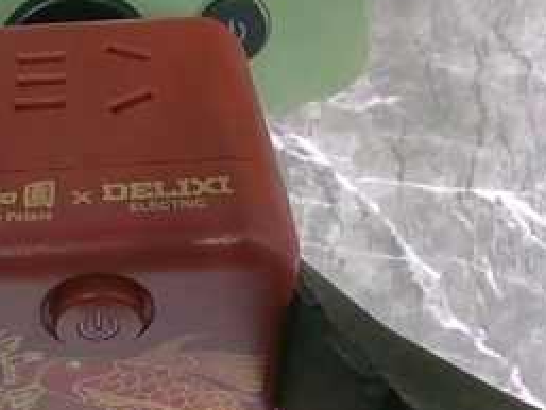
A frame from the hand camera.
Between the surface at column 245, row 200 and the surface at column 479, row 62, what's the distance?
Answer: about 145 millimetres
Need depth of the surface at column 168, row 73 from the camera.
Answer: about 133 millimetres
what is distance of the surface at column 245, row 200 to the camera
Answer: about 114 millimetres
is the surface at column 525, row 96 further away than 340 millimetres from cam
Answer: no
